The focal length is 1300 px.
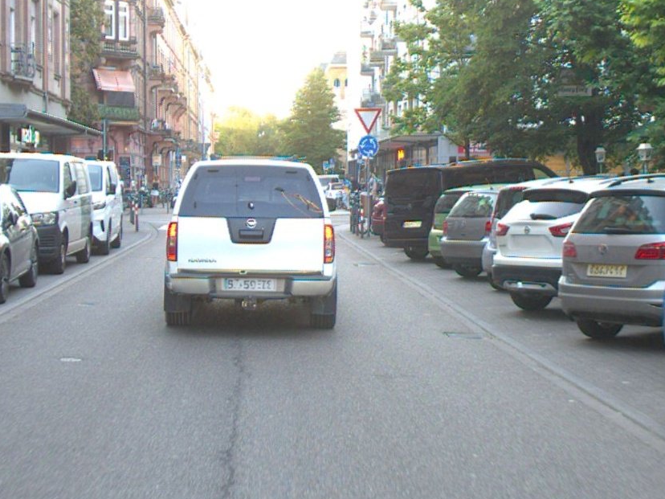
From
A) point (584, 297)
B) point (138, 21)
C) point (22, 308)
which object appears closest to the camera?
point (584, 297)

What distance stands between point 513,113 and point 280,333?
23.2 m

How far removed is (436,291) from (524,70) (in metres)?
16.9

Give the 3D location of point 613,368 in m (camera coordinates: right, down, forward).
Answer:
(2.42, 0.98, 11.21)

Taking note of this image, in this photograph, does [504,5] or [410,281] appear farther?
[504,5]

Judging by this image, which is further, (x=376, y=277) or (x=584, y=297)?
(x=376, y=277)

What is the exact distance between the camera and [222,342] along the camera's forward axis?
505 inches

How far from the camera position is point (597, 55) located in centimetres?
3172

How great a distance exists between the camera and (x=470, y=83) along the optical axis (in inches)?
1398

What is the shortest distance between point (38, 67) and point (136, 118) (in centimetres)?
3300

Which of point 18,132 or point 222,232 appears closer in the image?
point 222,232

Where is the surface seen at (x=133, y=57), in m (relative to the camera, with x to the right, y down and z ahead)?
(-10.92, -10.04, 70.96)

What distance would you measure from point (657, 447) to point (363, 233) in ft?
95.5

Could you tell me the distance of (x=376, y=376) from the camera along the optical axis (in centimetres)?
1079

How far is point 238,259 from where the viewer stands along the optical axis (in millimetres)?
13007

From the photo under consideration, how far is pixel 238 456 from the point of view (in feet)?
24.7

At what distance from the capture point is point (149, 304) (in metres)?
16.6

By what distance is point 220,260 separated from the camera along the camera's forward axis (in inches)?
511

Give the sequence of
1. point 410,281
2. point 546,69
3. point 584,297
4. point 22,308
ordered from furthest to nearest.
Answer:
1. point 546,69
2. point 410,281
3. point 22,308
4. point 584,297

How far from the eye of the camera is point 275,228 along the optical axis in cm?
1298

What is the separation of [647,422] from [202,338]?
543 centimetres

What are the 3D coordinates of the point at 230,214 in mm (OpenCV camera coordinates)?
(-1016, -332, 13001)

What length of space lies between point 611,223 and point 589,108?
77.1 ft
